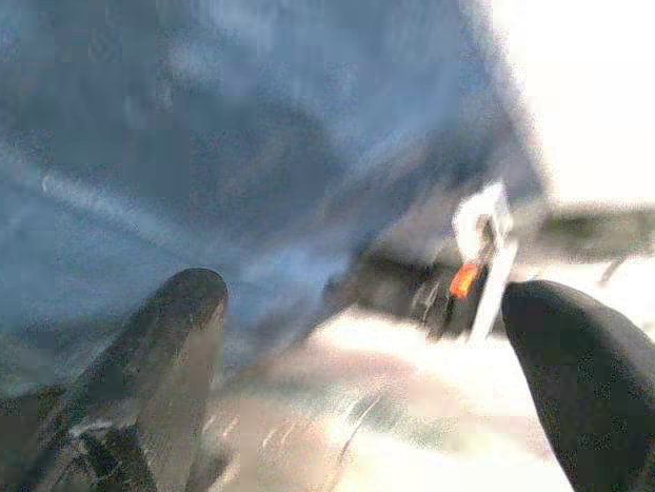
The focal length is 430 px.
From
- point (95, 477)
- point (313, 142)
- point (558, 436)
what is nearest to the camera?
point (95, 477)

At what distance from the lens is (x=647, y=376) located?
2.41 inches

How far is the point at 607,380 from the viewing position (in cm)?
6.6

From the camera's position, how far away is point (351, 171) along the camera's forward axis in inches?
11.96

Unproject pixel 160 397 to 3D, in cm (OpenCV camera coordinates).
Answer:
(-2.4, 2.2, 6.1)

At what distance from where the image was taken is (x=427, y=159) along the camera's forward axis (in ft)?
1.036

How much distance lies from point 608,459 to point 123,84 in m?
0.219

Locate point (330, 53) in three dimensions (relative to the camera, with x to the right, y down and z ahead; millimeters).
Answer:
(1, -99, 221)

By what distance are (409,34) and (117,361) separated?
0.719ft

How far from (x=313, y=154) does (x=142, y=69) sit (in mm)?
115

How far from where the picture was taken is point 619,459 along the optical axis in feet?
0.206

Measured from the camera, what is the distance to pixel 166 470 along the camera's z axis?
66mm

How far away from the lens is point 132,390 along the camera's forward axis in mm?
59

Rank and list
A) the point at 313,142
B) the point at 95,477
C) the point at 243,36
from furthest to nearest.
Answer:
1. the point at 313,142
2. the point at 243,36
3. the point at 95,477

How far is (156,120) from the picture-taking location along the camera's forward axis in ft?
0.722

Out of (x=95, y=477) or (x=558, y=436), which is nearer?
(x=95, y=477)

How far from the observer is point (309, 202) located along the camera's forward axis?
31.7cm

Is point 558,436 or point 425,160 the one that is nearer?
point 558,436

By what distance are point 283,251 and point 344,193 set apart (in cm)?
7.4

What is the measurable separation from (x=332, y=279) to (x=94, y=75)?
26.3 cm

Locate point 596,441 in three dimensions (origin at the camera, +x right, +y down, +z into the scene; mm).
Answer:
(43, 31, 68)

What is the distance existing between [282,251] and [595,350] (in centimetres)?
29.6

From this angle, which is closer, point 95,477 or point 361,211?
point 95,477
